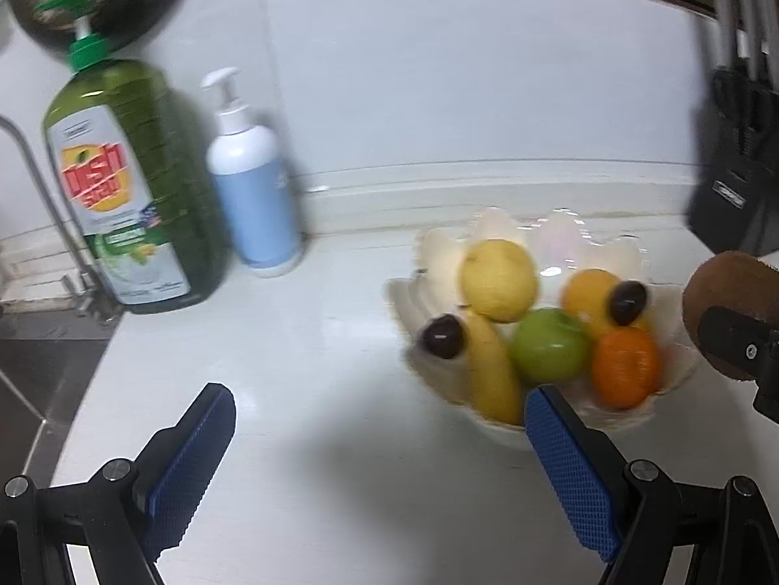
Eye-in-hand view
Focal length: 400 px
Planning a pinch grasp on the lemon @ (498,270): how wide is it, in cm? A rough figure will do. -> 6 cm
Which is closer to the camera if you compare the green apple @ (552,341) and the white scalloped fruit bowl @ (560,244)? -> The green apple
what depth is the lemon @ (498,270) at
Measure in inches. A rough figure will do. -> 10 in
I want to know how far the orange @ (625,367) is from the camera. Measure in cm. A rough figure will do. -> 19 cm
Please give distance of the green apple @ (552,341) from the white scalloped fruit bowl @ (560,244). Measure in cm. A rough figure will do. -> 11 cm
